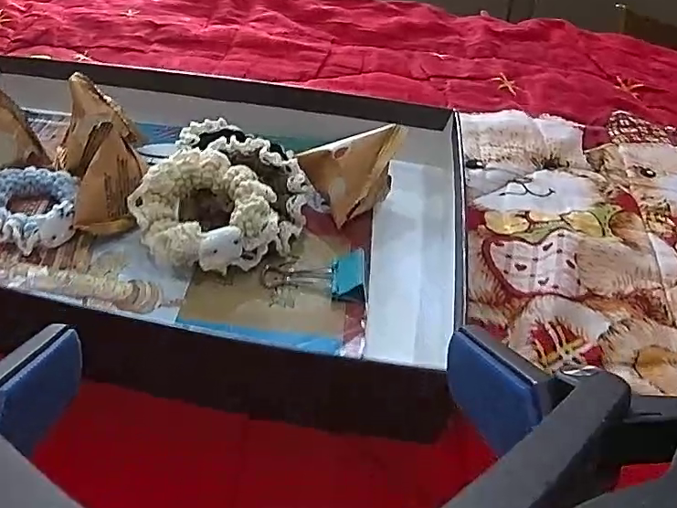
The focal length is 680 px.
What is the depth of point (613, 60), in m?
0.580
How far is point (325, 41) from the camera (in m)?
0.591
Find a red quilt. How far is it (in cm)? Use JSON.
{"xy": [125, 453], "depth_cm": 23.9}
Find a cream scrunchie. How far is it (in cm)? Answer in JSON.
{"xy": [176, 242], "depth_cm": 30.6}
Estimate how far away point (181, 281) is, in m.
0.316
